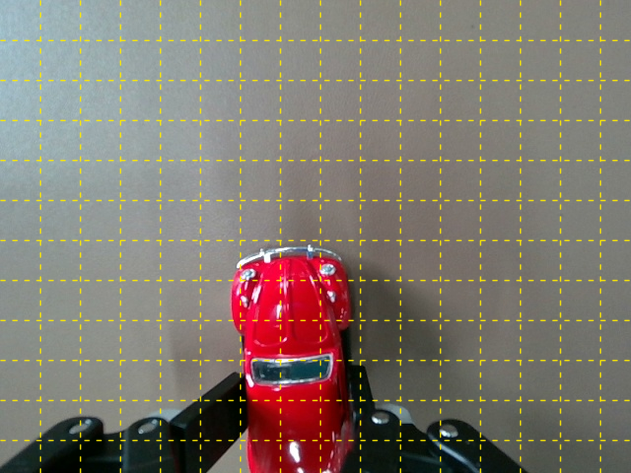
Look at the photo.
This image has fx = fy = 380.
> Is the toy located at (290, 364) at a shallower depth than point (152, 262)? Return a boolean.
True
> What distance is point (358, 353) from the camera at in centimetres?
17.0
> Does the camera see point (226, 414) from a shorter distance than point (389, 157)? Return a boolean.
True
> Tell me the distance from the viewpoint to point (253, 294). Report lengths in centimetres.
14.7
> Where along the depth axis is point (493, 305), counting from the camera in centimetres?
16.9
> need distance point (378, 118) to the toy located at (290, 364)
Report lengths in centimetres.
10.3
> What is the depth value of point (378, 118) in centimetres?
15.9
